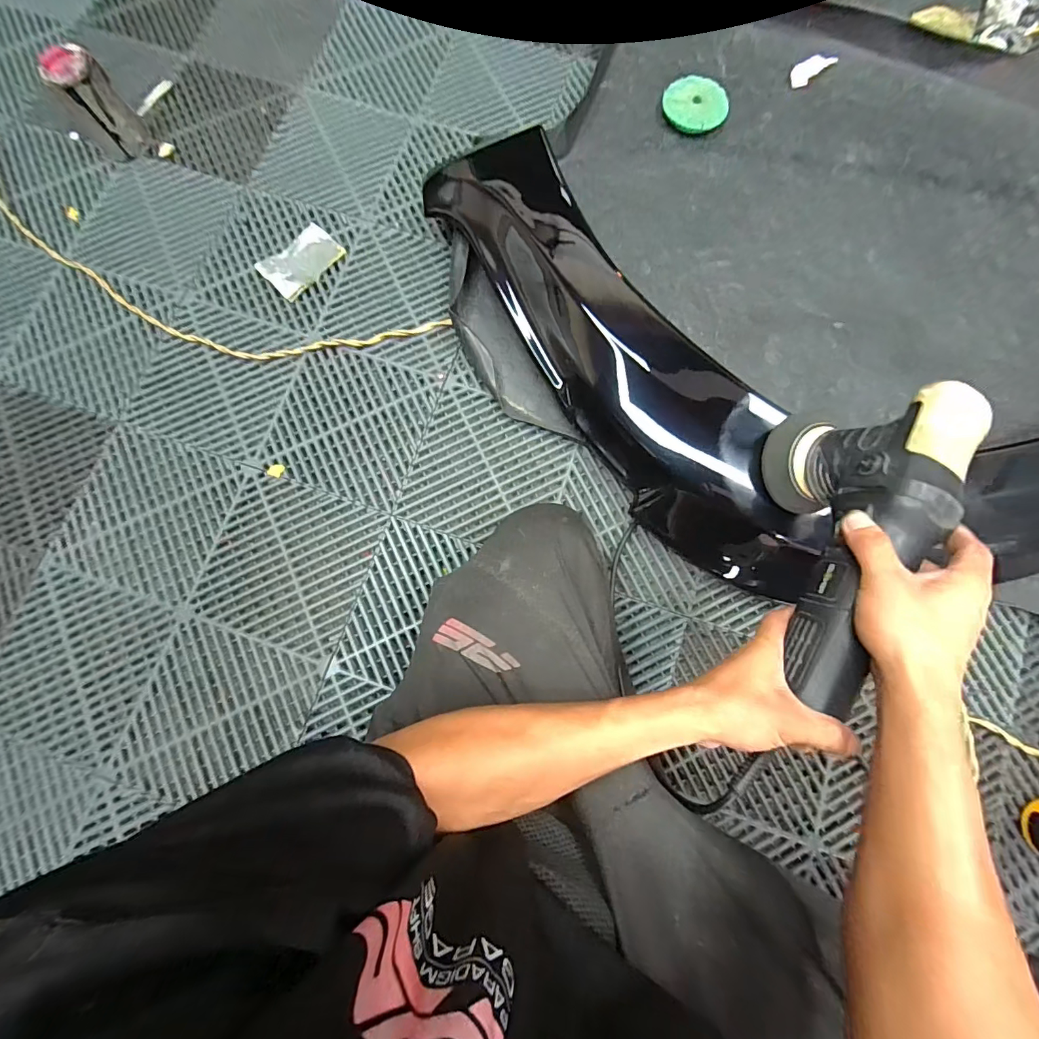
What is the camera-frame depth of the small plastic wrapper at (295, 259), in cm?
67.2
